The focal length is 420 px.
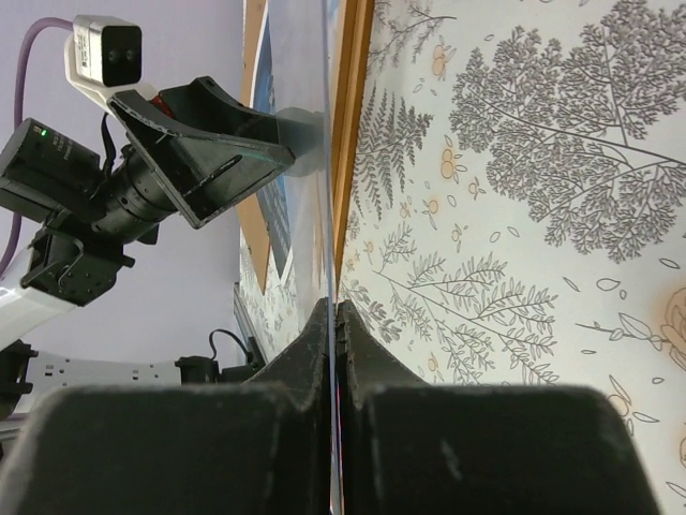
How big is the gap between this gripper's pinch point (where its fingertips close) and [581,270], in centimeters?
9.8

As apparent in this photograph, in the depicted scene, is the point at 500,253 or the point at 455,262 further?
the point at 455,262

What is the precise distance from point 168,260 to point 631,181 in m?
0.890

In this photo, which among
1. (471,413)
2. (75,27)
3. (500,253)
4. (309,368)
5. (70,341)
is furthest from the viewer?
(70,341)

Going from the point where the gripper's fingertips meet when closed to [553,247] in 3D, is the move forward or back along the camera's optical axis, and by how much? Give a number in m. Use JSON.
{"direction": "forward", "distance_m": 0.025}

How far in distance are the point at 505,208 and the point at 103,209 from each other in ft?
1.030

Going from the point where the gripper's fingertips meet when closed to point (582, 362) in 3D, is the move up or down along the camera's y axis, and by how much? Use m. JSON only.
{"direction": "down", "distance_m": 0.023}

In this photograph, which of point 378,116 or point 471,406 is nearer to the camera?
point 471,406

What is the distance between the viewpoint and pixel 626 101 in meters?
0.143

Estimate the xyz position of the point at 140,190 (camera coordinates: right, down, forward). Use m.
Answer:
(-0.158, -0.054, 0.329)

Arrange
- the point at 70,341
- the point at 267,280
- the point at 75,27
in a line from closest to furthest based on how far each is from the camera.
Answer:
the point at 75,27
the point at 267,280
the point at 70,341

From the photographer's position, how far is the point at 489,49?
201mm

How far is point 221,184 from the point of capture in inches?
11.46

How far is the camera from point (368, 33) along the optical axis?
12.16 inches

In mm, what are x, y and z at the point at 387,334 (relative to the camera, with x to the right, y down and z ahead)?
(34, 55, 310)

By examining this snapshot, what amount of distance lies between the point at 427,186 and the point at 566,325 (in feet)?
0.385

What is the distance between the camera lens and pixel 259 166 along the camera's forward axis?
28.0 centimetres

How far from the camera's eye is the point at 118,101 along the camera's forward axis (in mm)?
266

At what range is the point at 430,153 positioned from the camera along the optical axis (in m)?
0.250

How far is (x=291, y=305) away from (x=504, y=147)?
0.393 m

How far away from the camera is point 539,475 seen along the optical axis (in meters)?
0.030

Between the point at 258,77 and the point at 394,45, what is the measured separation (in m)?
0.392

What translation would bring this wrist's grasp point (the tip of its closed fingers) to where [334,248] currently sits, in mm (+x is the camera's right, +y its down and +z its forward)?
(-3, -27, 228)

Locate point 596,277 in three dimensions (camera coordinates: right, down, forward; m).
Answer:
(0.096, 0.007, 0.157)

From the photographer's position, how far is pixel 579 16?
0.158m

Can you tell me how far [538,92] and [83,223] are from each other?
0.358 metres

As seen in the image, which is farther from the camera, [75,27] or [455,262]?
[75,27]
